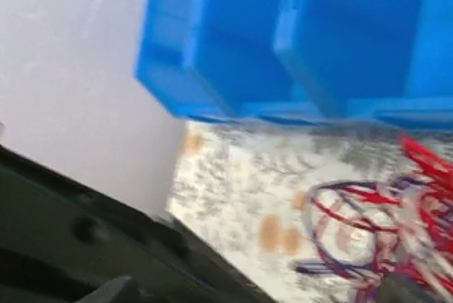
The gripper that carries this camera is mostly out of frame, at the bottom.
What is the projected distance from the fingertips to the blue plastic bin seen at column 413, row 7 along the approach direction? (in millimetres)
299 mm
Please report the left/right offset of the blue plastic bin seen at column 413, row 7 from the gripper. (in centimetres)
11.3 cm right
